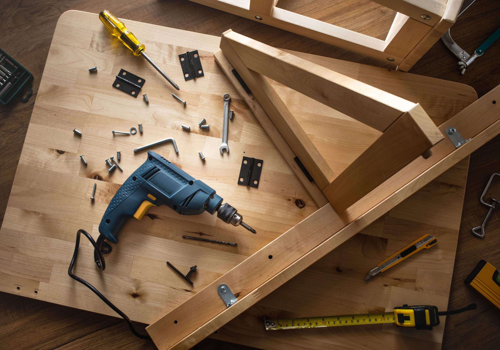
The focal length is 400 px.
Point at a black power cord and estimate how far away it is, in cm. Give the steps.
Position in the image: (101, 268)
Opposite edges: (76, 233), (140, 338)
Apparent size = sqrt((140 - 76)^2 + (338 - 233)^2) = 123 px
Real size: about 21.7 cm
Distance = focal length * real size / apparent size = 400 * 21.7 / 123 = 70.6 cm
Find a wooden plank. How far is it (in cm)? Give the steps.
Position in the image: (320, 83)
Opposite edges: (222, 35), (398, 116)
Apparent size = sqrt((398 - 222)^2 + (116 - 35)^2) = 194 px
Real size: about 27.2 cm
Distance = focal length * real size / apparent size = 400 * 27.2 / 194 = 56.1 cm
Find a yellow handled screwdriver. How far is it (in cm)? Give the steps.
Position in the image: (129, 39)
Opposite edges: (101, 11), (178, 88)
Apparent size = sqrt((178 - 101)^2 + (88 - 11)^2) = 109 px
Real size: about 20.5 cm
Distance = focal length * real size / apparent size = 400 * 20.5 / 109 = 75.2 cm
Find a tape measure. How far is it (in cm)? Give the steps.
Position in the image: (358, 319)
Opposite edges: (264, 325), (475, 307)
Apparent size = sqrt((475 - 264)^2 + (325 - 307)^2) = 212 px
Real size: about 38.1 cm
Distance = focal length * real size / apparent size = 400 * 38.1 / 212 = 71.9 cm
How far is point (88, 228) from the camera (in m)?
0.73
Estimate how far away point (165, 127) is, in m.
0.75
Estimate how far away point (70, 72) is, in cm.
77.1
